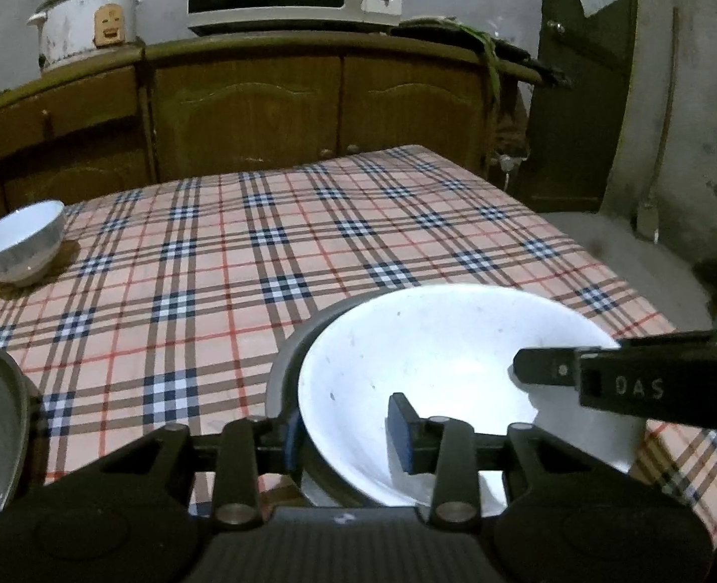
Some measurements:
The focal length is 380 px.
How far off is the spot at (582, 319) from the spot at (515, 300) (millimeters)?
40 millimeters or so.

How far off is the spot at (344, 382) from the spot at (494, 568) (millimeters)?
121 millimeters or so.

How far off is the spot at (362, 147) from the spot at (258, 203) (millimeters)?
383 millimeters or so.

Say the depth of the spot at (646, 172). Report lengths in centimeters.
174.1 centimeters from the camera.

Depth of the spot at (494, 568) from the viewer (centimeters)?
4.3 centimeters or so.

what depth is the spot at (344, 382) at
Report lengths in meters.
Approximately 0.161 meters.

